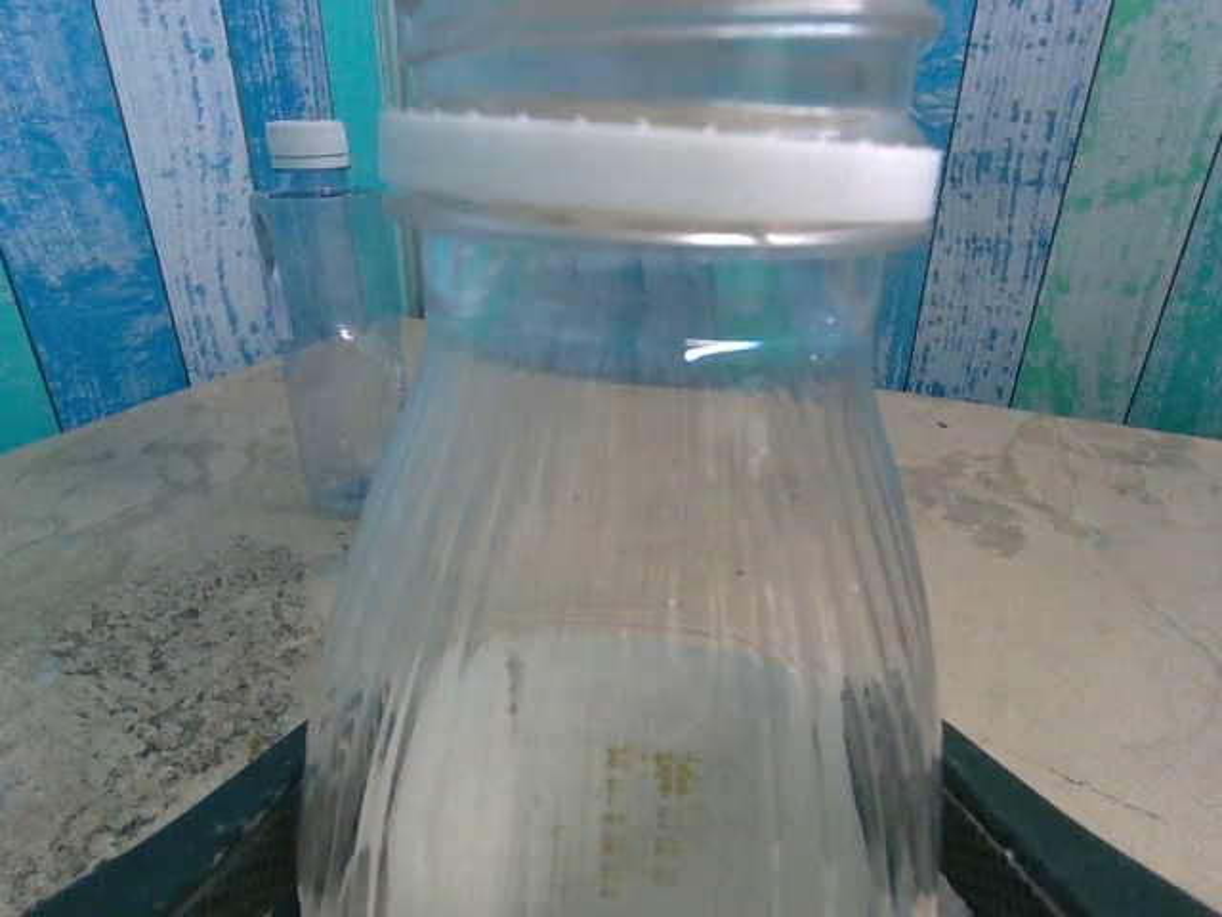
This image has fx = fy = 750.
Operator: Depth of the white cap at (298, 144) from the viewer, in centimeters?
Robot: 30.4 cm
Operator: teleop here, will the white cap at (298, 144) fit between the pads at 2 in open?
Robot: yes
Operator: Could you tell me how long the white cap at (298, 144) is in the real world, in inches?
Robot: 1.2 in
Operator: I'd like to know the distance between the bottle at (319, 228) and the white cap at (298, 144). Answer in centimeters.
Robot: 3.4 cm
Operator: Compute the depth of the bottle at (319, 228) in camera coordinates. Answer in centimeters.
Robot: 31.4 cm
